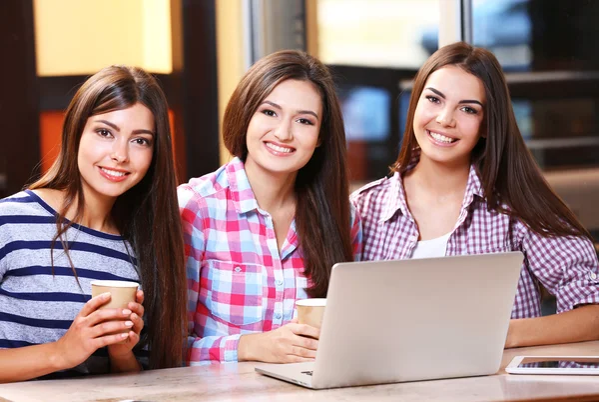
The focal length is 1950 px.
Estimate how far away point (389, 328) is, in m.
2.671
